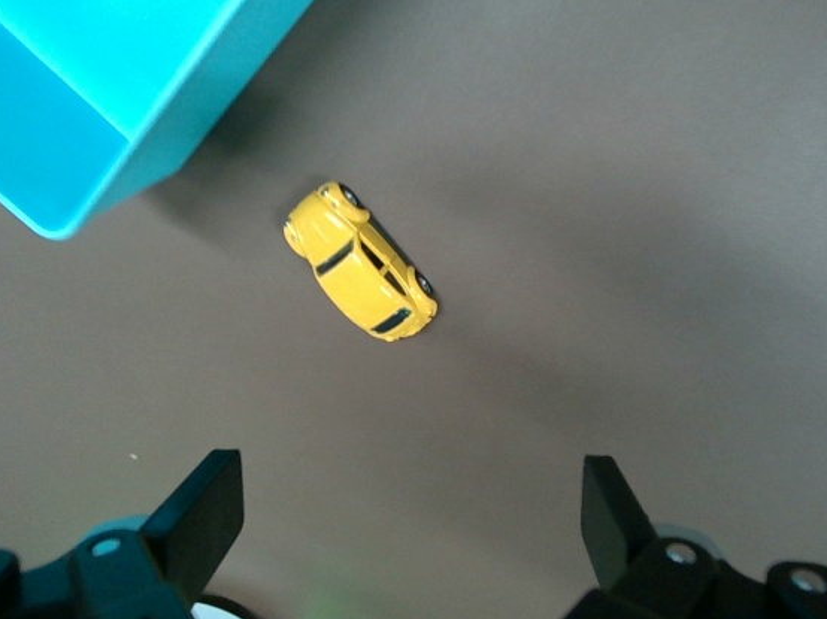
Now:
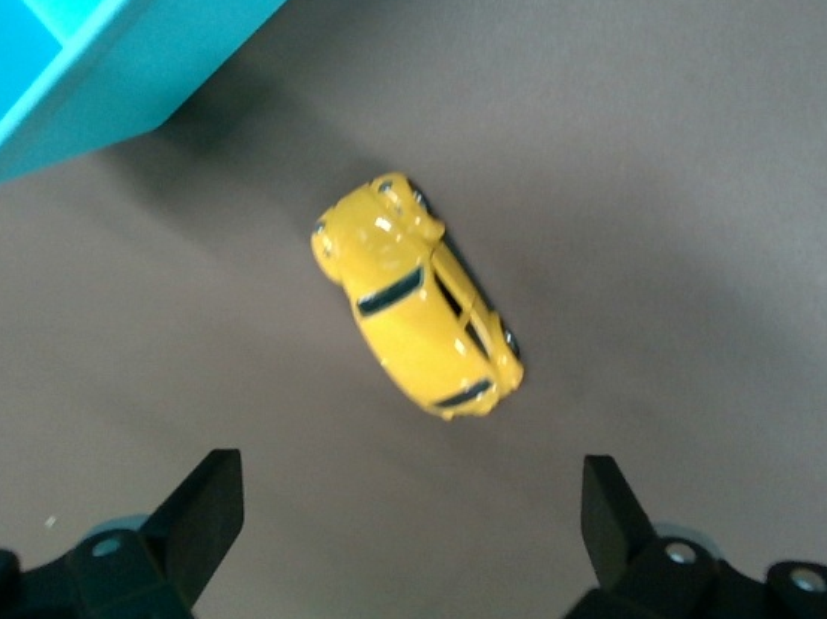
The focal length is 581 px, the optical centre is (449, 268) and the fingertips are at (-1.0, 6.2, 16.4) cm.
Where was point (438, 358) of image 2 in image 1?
[370, 298]
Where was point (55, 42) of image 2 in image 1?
[122, 136]
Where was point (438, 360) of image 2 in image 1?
[370, 299]
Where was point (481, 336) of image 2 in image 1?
[398, 281]
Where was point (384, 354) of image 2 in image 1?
[336, 298]
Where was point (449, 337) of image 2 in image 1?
[375, 283]
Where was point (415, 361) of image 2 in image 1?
[356, 301]
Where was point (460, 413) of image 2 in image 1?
[397, 336]
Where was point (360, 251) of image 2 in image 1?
[314, 234]
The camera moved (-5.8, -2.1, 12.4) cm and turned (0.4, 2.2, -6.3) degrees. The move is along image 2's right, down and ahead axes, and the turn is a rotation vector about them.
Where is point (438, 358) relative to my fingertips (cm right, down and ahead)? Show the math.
In image 1: (370, 298)
Lens distortion: small
Corrected for the turn = (370, 298) rotated by (-0.4, -2.2, 6.3) degrees = (344, 292)
Shift in x = 344 − 438 = -94 px
Pixels from centre = 344 − 449 = -105 px
Depth = (focal length × move right − pixels from centre × move ahead) ÷ shift = (581 × (-5.8) − (-105) × 12.4) ÷ (-94) = (-3369.8 − (-1302)) ÷ (-94) = -2067.8 ÷ (-94) = 22.0 cm
Right of the camera = (x − centre x) × depth ÷ focal length = (438 − 449) × 22.0 ÷ 581 = -0.4 cm
Down from the camera = (y − centre y) × depth ÷ focal length = (358 − 268) × 22.0 ÷ 581 = 3.4 cm
From the fingertips = (right, down, depth) − fingertips = (-0.4, 3.4, 22.0) − (-1.0, 6.2, 16.4) = (0.6, -2.8, 5.6) cm
Between the fingers? no
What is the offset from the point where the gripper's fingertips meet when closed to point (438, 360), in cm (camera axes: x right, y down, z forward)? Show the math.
In image 1: (370, 299)
Lens distortion: small
Corrected for the turn = (370, 299) rotated by (-0.4, -2.2, 6.3) degrees = (344, 293)
Shift in x = 344 − 438 = -94 px
Pixels from centre = 344 − 449 = -105 px
Depth = (focal length × move right − pixels from centre × move ahead) ÷ shift = (581 × (-5.8) − (-105) × 12.4) ÷ (-94) = (-3369.8 − (-1302)) ÷ (-94) = -2067.8 ÷ (-94) = 22.0 cm
Right of the camera = (x − centre x) × depth ÷ focal length = (438 − 449) × 22.0 ÷ 581 = -0.4 cm
Down from the camera = (y − centre y) × depth ÷ focal length = (360 − 268) × 22.0 ÷ 581 = 3.5 cm
From the fingertips = (right, down, depth) − fingertips = (-0.4, 3.5, 22.0) − (-1.0, 6.2, 16.4) = (0.6, -2.7, 5.6) cm
Between the fingers? no
